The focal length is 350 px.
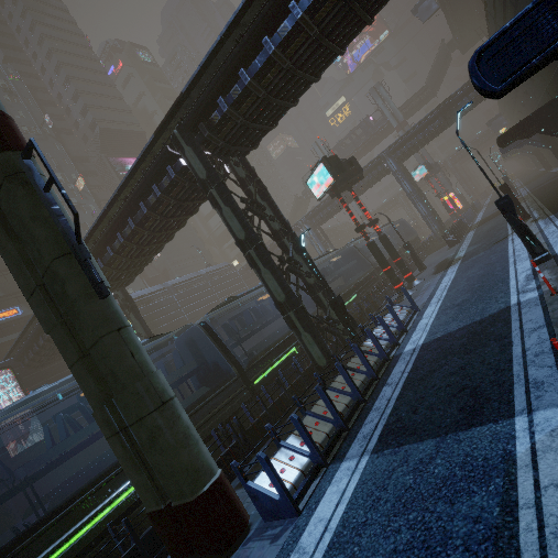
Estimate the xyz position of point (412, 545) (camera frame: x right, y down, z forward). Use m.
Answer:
(1.65, 3.28, 4.37)

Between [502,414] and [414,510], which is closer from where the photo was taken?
[414,510]

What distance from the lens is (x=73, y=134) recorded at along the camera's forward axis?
64063 mm

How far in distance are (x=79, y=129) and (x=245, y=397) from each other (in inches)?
2629

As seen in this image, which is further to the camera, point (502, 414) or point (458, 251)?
point (458, 251)

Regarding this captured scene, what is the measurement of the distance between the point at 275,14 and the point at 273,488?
13.2 m

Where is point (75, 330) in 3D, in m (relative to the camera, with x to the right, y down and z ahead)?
(-4.46, 1.12, 8.14)

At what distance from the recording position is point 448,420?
6.26 metres

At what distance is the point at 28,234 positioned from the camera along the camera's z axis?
761cm

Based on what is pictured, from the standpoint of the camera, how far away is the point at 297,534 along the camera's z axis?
19.9ft

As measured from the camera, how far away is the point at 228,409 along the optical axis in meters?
12.9

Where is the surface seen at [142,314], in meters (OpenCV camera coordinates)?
(-14.80, 3.77, 39.82)

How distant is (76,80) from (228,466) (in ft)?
239

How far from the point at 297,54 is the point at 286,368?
485 inches

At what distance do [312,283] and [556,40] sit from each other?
12.5 metres

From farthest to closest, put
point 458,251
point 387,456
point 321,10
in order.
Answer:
point 458,251 > point 321,10 > point 387,456

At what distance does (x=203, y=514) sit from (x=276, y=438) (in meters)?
2.00

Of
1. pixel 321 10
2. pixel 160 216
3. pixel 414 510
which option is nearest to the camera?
pixel 414 510

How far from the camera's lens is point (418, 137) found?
36.1 meters

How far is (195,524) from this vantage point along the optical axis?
23.1ft

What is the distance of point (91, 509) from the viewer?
9204 mm

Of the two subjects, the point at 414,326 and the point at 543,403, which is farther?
the point at 414,326

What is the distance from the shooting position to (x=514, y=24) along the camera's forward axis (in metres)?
4.53
